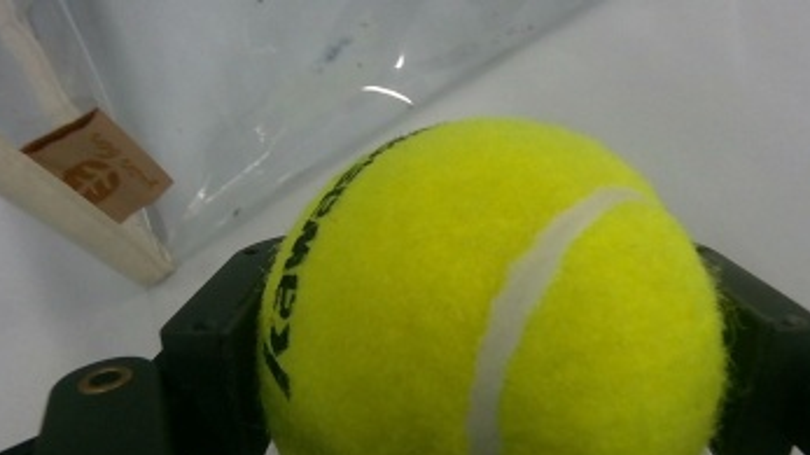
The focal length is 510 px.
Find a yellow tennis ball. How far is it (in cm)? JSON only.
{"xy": [491, 330], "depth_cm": 5.4}
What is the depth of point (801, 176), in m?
0.149
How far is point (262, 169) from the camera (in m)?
0.164
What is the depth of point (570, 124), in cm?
15.9
